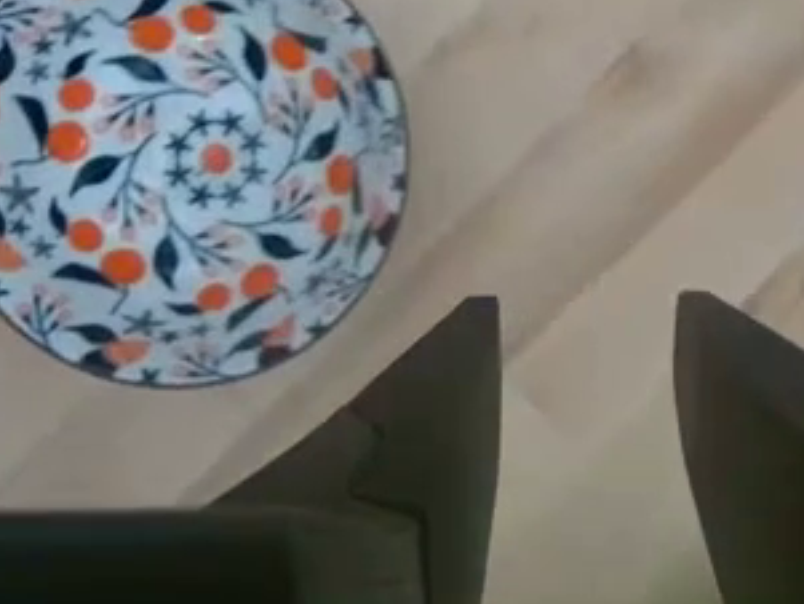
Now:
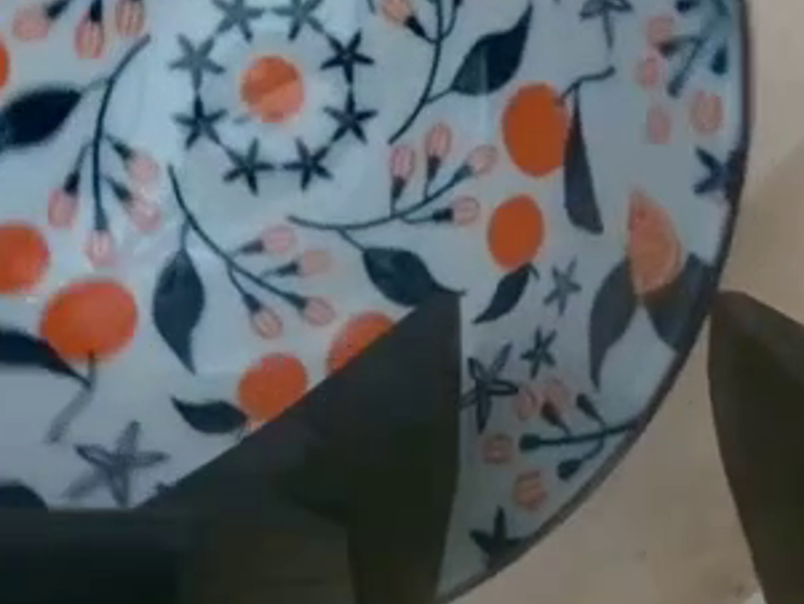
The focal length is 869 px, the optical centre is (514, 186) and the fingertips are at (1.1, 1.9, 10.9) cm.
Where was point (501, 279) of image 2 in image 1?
[324, 241]
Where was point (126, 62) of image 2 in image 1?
[144, 144]
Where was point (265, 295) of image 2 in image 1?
[209, 257]
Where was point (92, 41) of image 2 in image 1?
[128, 134]
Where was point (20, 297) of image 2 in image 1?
[91, 254]
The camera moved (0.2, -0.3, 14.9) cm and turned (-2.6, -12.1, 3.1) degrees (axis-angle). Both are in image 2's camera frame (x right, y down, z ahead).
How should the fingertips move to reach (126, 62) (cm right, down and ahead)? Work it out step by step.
In image 1: (144, 144)
Lens distortion: small
Corrected for the turn = (144, 144) rotated by (2.6, 12.1, -3.1) degrees = (342, 122)
Disparity in x = 342 - 126 = 216 px
Pixels from centre = 342 - 514 = -172 px
Depth = (focal length * move right - pixels from centre * move ahead) / disparity = (869 * 0.2 - (-172) * 14.9) / 216 = (173.8 - (-2562.8)) / 216 = 2736.6 / 216 = 12.7 cm
Right of the camera = (x - centre x) * depth / focal length = (126 - 514) * 12.7 / 869 = -5.7 cm
Down from the camera = (y - centre y) * depth / focal length = (62 - 186) * 12.7 / 869 = -1.8 cm
From the fingertips = (right, down, depth) - fingertips = (-5.7, -1.8, 12.7) - (1.1, 1.9, 10.9) = (-6.8, -3.7, 1.8) cm
Would the fingertips close on that exact spot? no
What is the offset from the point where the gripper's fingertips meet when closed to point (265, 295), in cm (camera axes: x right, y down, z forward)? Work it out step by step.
In image 1: (209, 257)
Lens distortion: small
Corrected for the turn = (209, 257) rotated by (2.6, 12.1, -3.1) degrees = (407, 226)
Disparity in x = 407 - 265 = 142 px
Pixels from centre = 407 - 514 = -107 px
Depth = (focal length * move right - pixels from centre * move ahead) / disparity = (869 * 0.2 - (-107) * 14.9) / 142 = (173.8 - (-1594.3)) / 142 = 1768.1 / 142 = 12.5 cm
Right of the camera = (x - centre x) * depth / focal length = (265 - 514) * 12.5 / 869 = -3.6 cm
Down from the camera = (y - centre y) * depth / focal length = (295 - 186) * 12.5 / 869 = 1.6 cm
From the fingertips = (right, down, depth) - fingertips = (-3.6, 1.6, 12.5) - (1.1, 1.9, 10.9) = (-4.7, -0.3, 1.6) cm
Would the fingertips close on that exact spot? maybe
